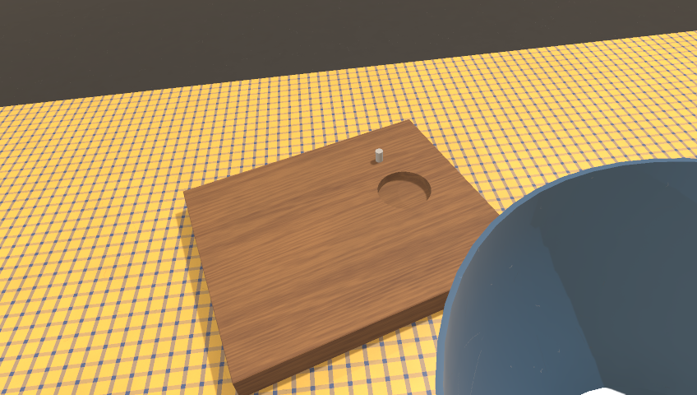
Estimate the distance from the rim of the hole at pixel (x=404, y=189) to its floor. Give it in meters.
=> approximately 0.008 m
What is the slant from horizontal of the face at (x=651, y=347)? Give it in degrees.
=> approximately 58°
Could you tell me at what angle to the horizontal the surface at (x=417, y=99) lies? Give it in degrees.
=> approximately 0°
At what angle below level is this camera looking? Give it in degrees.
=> approximately 44°
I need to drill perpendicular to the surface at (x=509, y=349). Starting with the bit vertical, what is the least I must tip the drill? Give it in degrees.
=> approximately 61°
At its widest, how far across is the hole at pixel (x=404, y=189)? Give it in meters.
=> approximately 0.043 m
